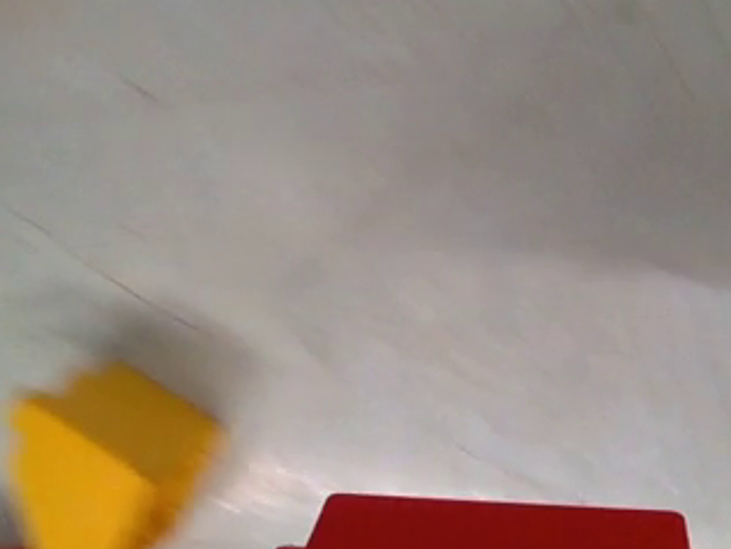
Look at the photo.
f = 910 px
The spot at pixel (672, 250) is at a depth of 17 cm.
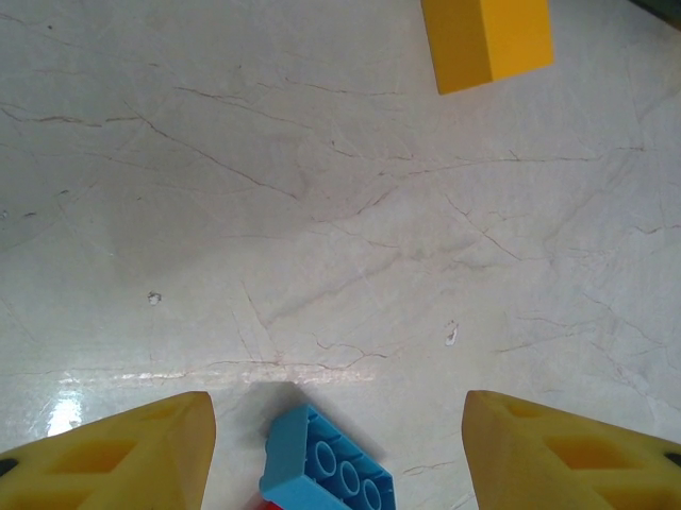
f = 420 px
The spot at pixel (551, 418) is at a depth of 7 cm.
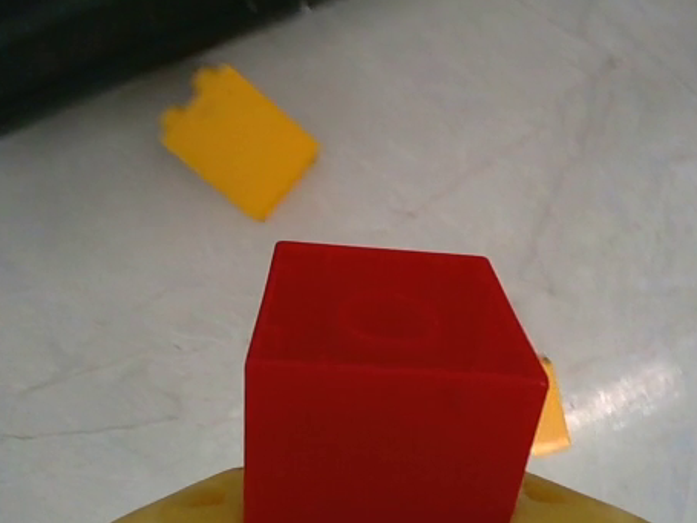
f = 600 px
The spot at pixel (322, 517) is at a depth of 7 cm.
